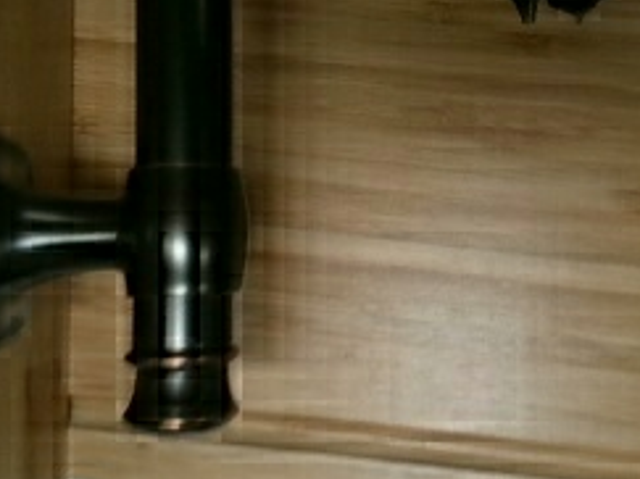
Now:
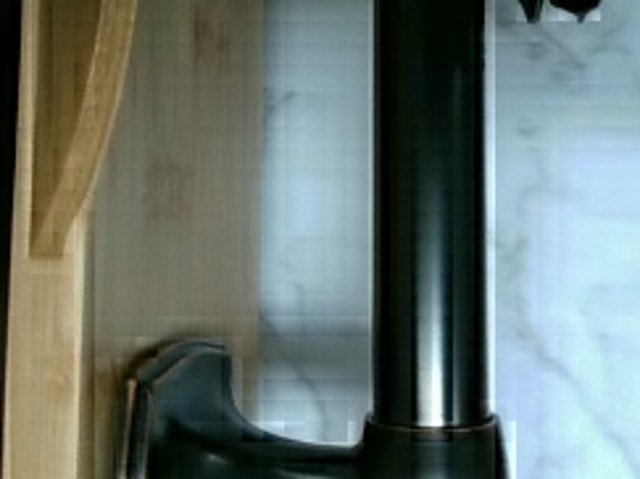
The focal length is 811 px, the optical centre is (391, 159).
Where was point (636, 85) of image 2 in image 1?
out of view
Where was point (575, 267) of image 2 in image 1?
out of view
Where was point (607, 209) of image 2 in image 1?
out of view
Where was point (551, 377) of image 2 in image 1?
out of view
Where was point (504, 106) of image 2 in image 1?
out of view
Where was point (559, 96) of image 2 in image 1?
out of view
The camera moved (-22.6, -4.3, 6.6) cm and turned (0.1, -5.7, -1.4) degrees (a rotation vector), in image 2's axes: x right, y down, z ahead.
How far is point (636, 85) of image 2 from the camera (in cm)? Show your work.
In image 1: out of view, so can't triangulate
Depth by eye ≈ 21.5 cm
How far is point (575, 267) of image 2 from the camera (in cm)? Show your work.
In image 1: out of view, so can't triangulate
Depth by eye ≈ 21.3 cm
